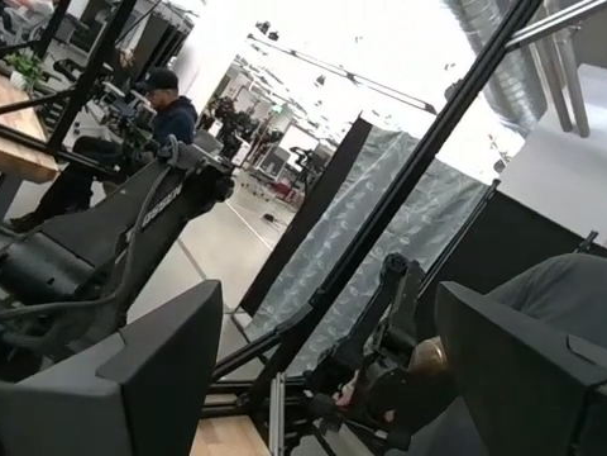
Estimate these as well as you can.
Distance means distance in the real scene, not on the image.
I want to know how far point (x=154, y=290) is from point (x=206, y=385). Answer: ~3.03 metres
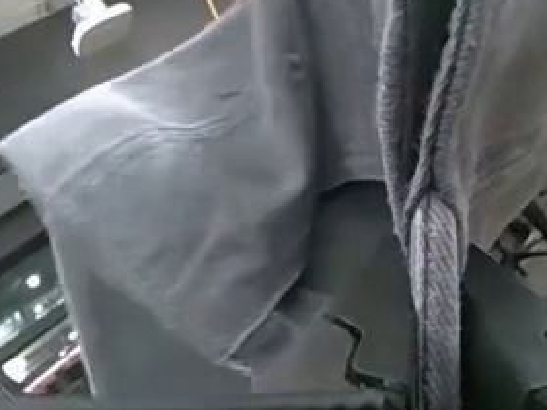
I want to know how far point (x=250, y=298) is from point (x=137, y=253). Answer: ~0.03 metres
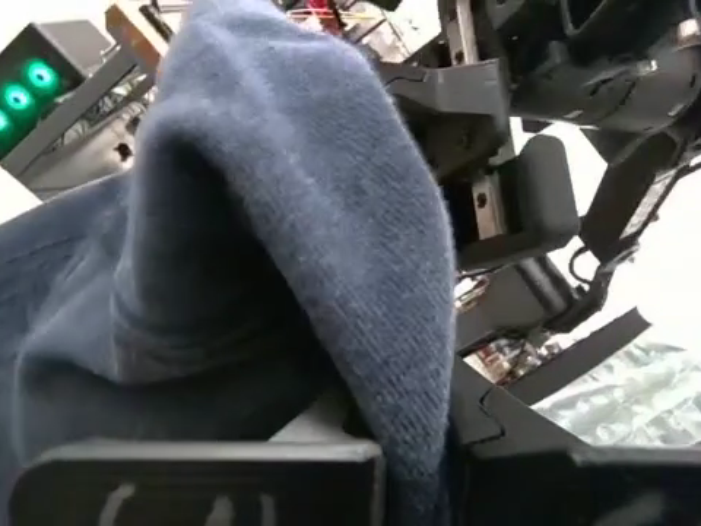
I want to know how far point (x=124, y=41) is from point (x=549, y=415). Answer: ~2.43 metres
